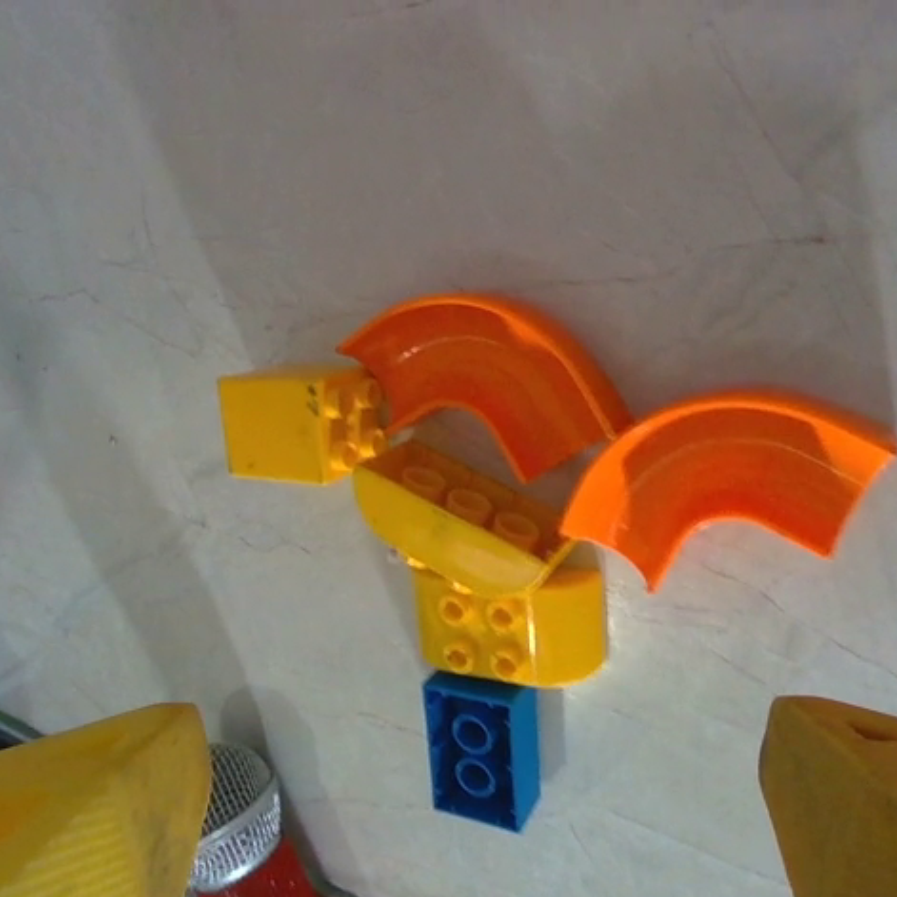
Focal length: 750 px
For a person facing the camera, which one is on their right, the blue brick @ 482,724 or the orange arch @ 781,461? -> the blue brick
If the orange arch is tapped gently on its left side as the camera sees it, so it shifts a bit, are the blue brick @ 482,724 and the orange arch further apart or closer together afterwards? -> further apart
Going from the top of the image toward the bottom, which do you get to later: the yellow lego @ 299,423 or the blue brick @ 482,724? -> the blue brick
